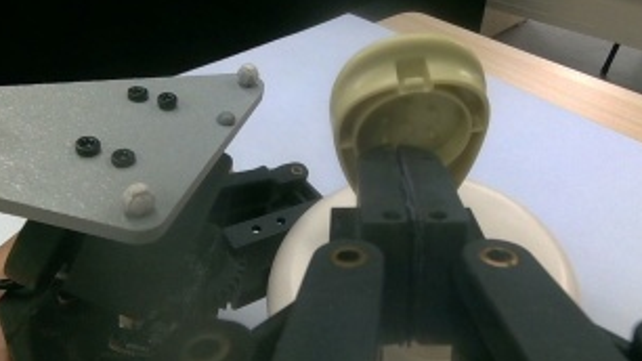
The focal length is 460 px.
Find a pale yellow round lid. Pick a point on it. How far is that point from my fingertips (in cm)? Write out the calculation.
Where the fingertips would meet: at (389, 189), depth ≈ 11.2 cm
Pale yellow round lid: at (412, 101), depth ≈ 9.8 cm
Forward = object depth − fingertip depth = 9.8 − 11.2 = -1.4 cm
Right of the fingertips ≈ 0.4 cm
Down from the fingertips ≈ -2.0 cm
Straight-line distance = √(forward² + right² + down²) = √((-1.4)² + 0.4² + (-2.0)²) = 2.5 cm
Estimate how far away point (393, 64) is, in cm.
9.6
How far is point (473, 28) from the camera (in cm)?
126.6
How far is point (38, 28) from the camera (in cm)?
55.3
